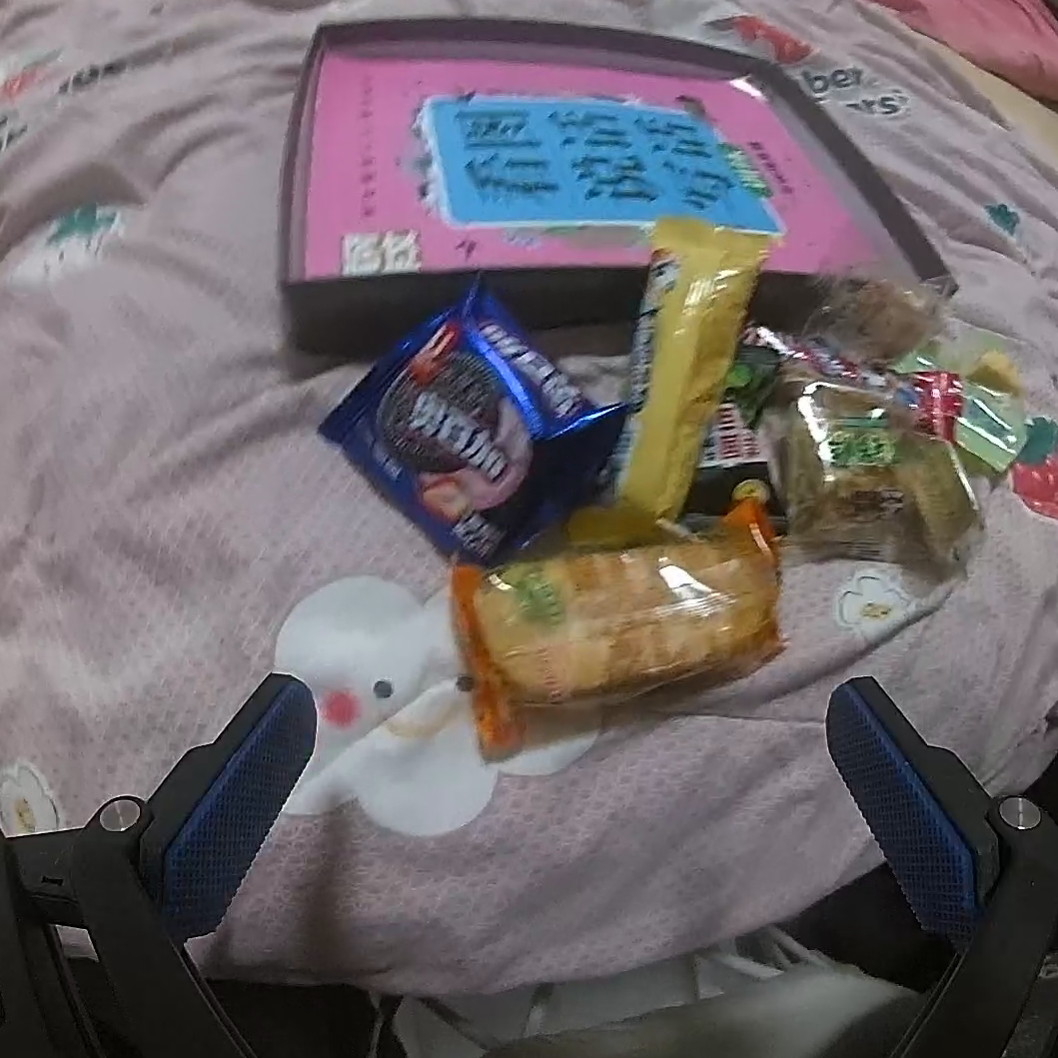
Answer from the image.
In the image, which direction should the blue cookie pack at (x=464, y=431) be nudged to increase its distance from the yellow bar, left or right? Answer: Left
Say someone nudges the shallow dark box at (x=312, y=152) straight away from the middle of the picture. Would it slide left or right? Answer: Left
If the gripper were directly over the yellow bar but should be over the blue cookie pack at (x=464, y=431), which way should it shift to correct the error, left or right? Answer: Left
